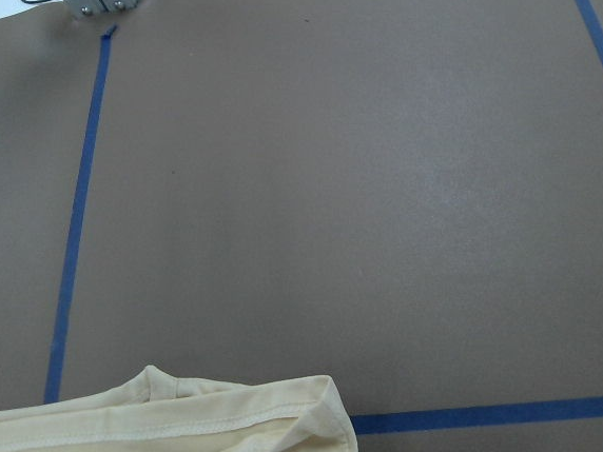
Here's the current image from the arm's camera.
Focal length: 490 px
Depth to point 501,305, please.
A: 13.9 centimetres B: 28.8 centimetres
B: 28.8 centimetres
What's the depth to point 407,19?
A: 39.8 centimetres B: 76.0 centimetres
A: 39.8 centimetres
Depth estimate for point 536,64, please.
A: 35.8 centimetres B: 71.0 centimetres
A: 35.8 centimetres
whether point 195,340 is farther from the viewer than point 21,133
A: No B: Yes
A: No
